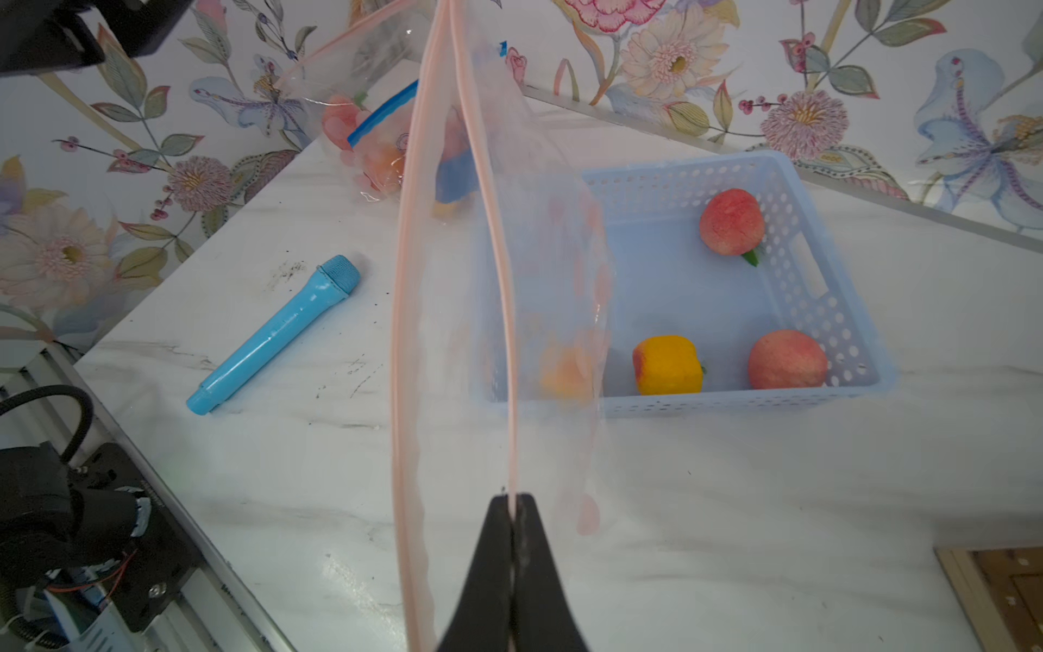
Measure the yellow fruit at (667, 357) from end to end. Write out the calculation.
True span ~ 5.2 cm
Opposite edges: (666, 335), (669, 394)
Span in pixels = sqrt((669 - 666)**2 + (394 - 335)**2) = 59 px
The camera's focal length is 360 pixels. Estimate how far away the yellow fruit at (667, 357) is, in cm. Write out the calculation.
Distance from the camera = focal length * true span / span in pixels = 360 * 5.2 / 59 = 31.7 cm
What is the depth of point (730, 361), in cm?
38.2
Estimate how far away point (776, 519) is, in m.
0.32
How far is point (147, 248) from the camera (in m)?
0.57
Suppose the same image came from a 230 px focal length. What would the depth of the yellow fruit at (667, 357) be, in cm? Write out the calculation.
Distance from the camera = focal length * true span / span in pixels = 230 * 5.2 / 59 = 20.3 cm
